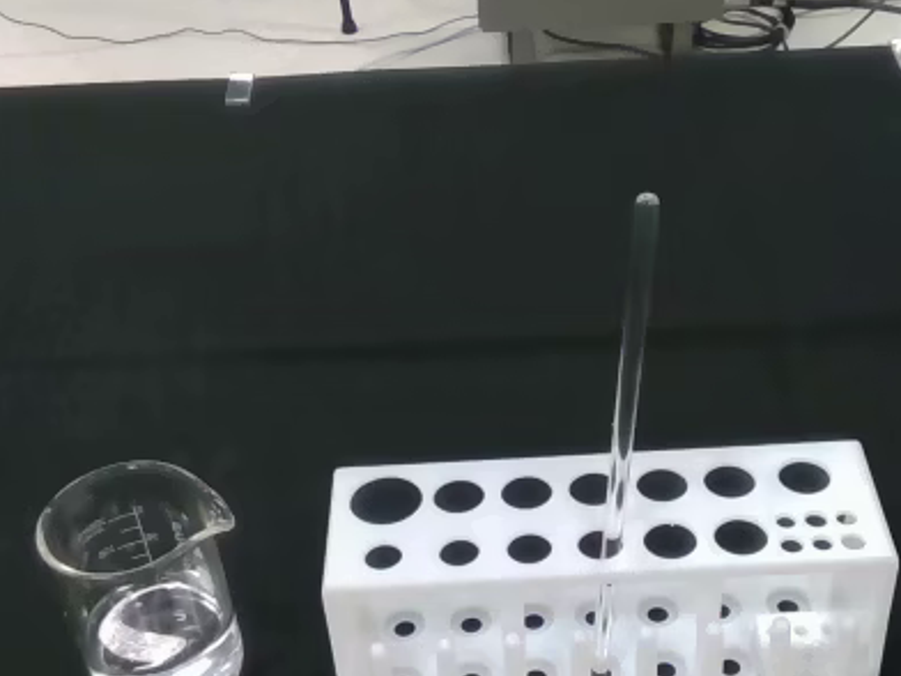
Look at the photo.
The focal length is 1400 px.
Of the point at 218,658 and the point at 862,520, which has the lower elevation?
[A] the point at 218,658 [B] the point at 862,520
A
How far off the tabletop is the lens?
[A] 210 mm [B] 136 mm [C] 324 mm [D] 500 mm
D
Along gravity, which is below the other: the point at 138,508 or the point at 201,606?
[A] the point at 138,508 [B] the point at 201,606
B
